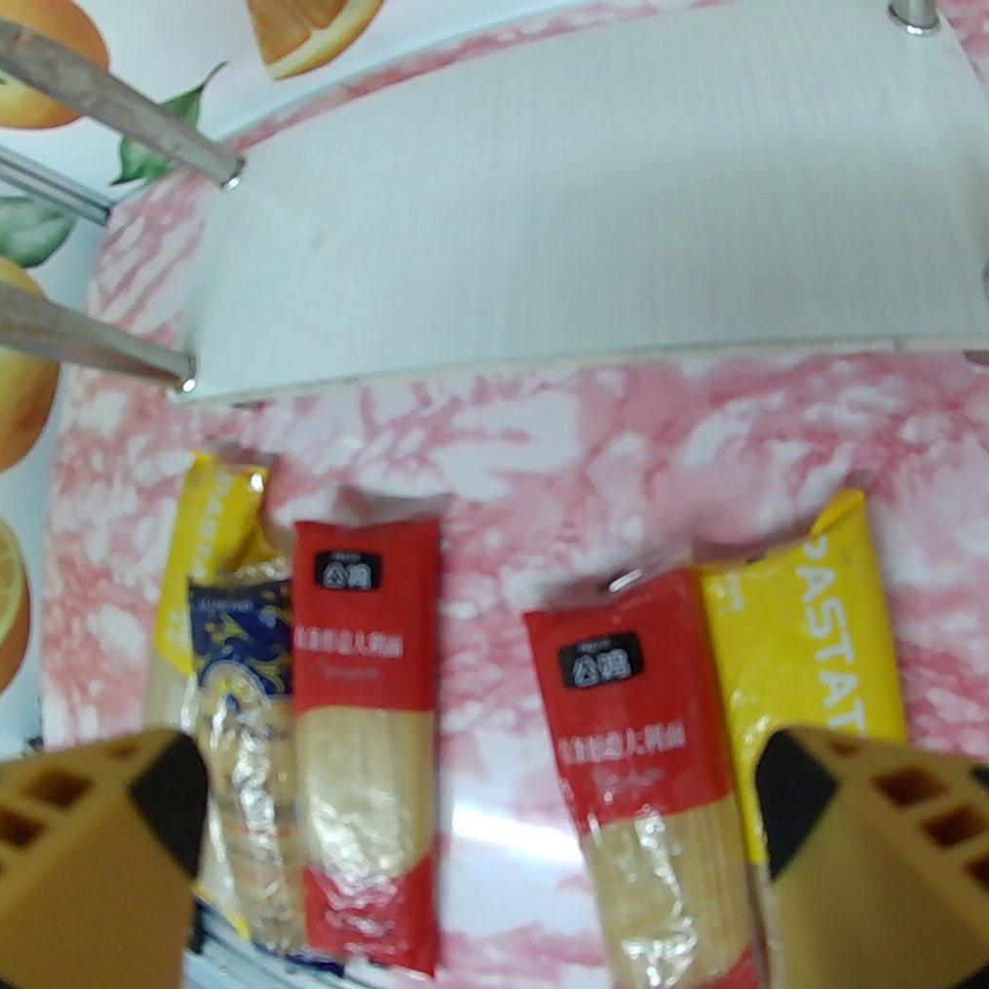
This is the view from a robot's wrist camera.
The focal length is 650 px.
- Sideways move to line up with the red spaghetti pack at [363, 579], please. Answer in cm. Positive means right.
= -6.4
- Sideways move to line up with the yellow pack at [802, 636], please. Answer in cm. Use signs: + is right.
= 12.8
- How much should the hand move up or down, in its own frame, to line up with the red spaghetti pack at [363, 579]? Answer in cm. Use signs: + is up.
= -11.9
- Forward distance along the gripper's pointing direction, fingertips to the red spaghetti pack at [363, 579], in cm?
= 21.1
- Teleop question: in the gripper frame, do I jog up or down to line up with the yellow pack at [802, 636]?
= down
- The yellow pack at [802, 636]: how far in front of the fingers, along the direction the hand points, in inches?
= 4.6
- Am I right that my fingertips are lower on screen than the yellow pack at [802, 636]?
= yes
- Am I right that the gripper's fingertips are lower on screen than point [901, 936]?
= no
